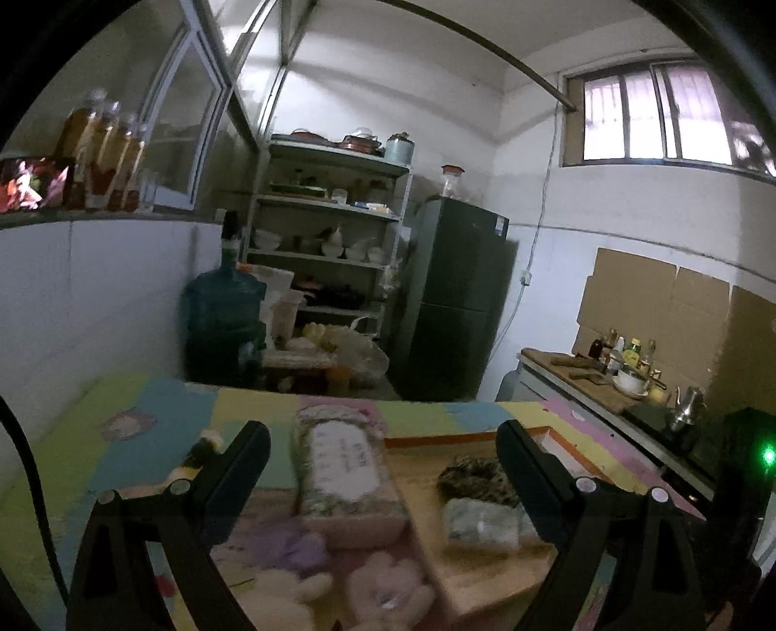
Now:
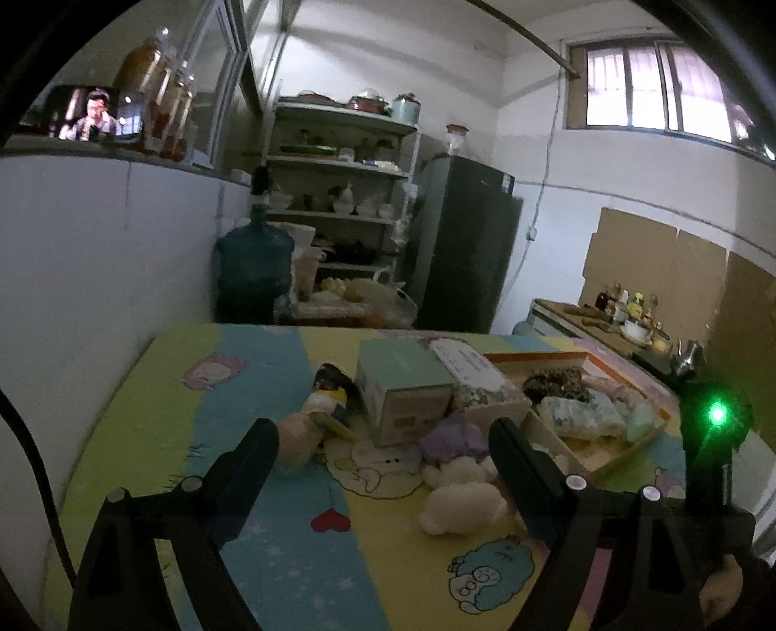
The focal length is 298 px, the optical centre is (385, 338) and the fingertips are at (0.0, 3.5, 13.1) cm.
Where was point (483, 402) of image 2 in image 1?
[328, 513]
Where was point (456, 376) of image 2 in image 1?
[310, 478]
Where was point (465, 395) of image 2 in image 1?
[309, 502]
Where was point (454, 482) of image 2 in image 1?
[261, 592]
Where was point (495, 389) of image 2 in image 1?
[356, 497]
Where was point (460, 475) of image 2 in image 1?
[268, 587]
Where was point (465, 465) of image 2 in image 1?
[278, 579]
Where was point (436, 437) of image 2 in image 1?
[264, 540]
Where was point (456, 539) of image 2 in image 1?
out of view
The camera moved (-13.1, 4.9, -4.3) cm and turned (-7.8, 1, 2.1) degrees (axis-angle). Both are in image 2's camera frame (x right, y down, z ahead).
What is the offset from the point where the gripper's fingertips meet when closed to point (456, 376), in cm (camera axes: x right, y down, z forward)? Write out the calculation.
Match in image 1: (310, 478)
Lens distortion: significant, but it mostly cancels in the depth
Corrected for the turn = (310, 478) rotated by (7.8, -1, -2.1) degrees = (313, 434)
Shift in x = 313 - 456 = -143 px
Pixels from centre = 313 - 385 = -72 px
Depth = (focal length * move right - pixels from centre * move ahead) / shift = (298 * (-13.1) - (-72) * (-4.3)) / (-143) = (-3903.8 - 309.6) / (-143) = -4213.4 / (-143) = 29.5 cm
Right of the camera: about 7.2 cm
Down from the camera: about 3.9 cm
Offset = (right, down, depth) - fingertips = (7.2, 3.9, 29.5) - (0.0, 3.5, 13.1) = (7.2, 0.4, 16.4) cm
Would closing now pinch that exact spot? no
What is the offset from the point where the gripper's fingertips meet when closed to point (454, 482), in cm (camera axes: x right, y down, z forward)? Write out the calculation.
Match in image 1: (261, 592)
Lens distortion: too large to triangulate
Depth: about 19.9 cm
Right of the camera: about 5.1 cm
Down from the camera: about 10.7 cm
Offset = (right, down, depth) - fingertips = (5.1, 10.7, 19.9) - (0.0, 3.5, 13.1) = (5.1, 7.2, 6.8) cm
Would closing now pinch that exact spot? no
